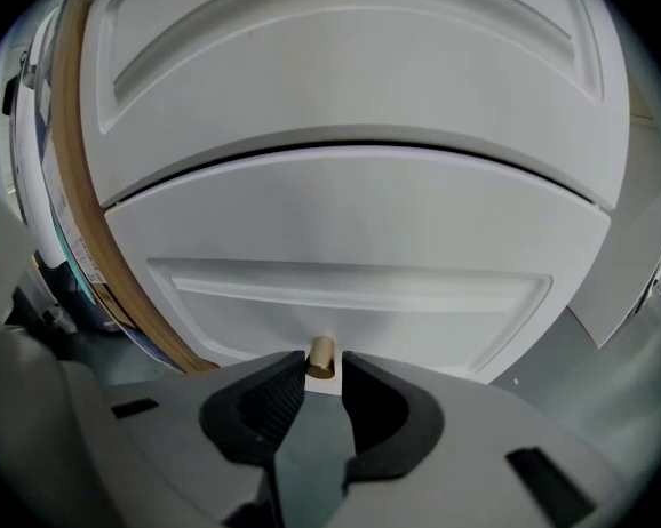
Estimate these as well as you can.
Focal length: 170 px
Comparing the spot at (448, 302) and the spot at (276, 342), the more distant object is the spot at (276, 342).
Measured from the camera, the bottom drawer at (355, 230) is 67 millimeters away.
As far as I can tell, the spot at (287, 324) is 107 millimeters from the camera.
The camera sees the spot at (339, 234) at a depth of 68 millimeters.
The z-distance from the camera to the spot at (217, 362) is 182 millimeters.
In camera coordinates, the spot at (173, 293) has a depth of 115 millimeters.
As far as I can tell, the spot at (368, 273) is 79 millimeters from the camera.
From the spot at (287, 324) to the bottom drawer at (355, 230) it is 76 millimeters.
